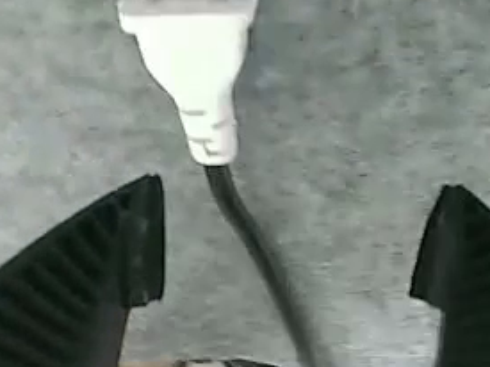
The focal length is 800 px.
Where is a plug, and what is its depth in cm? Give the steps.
Location: (187, 24)
Edge pixels: (123, 29), (247, 46)
Apparent size = √((247 - 123)² + (46 - 29)²) = 125 px
Actual size ≈ 2.3 cm
Depth = focal length · actual size / apparent size = 800 · 2.3 / 125 = 14.7 cm
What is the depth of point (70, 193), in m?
0.20
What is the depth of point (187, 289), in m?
0.22
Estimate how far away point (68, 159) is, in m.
0.19
